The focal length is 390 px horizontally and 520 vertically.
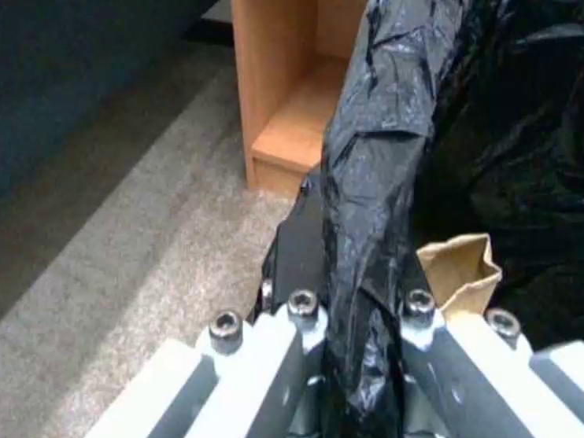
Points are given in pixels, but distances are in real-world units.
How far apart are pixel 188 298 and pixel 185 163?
251mm

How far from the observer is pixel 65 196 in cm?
67.9

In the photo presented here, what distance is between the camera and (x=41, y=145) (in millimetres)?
424

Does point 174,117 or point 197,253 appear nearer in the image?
point 197,253

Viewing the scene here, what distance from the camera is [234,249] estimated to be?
0.598m

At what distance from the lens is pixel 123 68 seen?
0.516 metres

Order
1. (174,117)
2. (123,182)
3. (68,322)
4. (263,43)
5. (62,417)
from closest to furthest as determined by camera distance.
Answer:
(62,417), (68,322), (263,43), (123,182), (174,117)

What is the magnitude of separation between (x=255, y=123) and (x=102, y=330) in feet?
1.064

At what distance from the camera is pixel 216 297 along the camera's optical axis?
544 mm

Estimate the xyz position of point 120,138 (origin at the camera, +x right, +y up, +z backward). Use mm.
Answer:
(-346, 121, -776)

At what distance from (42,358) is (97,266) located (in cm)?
12.4

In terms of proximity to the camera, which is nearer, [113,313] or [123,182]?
[113,313]

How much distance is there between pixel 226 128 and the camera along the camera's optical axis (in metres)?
0.793

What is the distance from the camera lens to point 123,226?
0.633 metres

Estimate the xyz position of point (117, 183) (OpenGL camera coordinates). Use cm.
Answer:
(-31.5, 4.8, -69.7)

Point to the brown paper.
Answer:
(460, 268)

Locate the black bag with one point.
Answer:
(379, 167)

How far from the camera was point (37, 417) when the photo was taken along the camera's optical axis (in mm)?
451

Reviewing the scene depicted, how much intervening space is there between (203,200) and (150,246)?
0.107 meters
